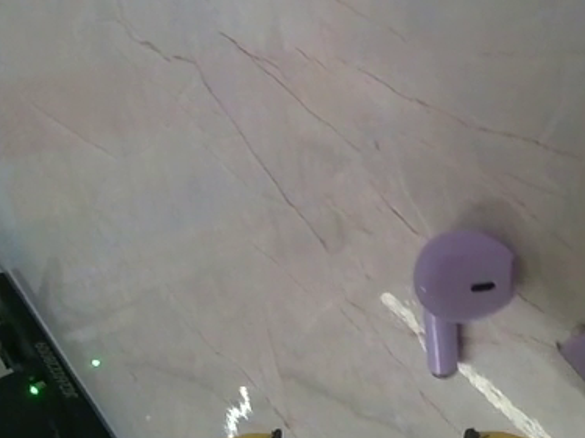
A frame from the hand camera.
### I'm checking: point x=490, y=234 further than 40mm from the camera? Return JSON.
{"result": true}

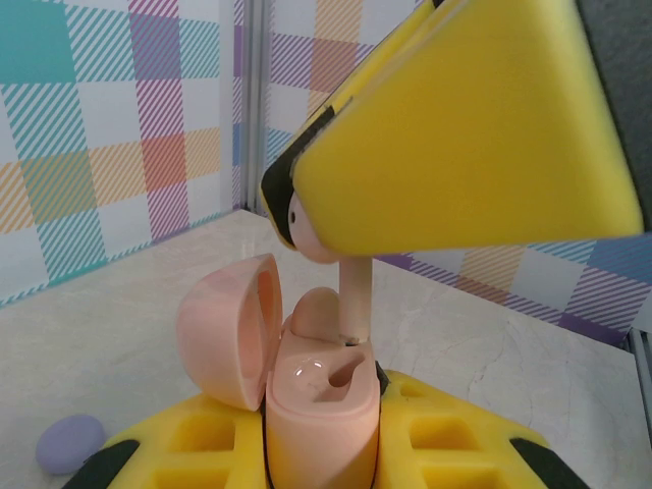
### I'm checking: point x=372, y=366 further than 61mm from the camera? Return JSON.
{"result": true}

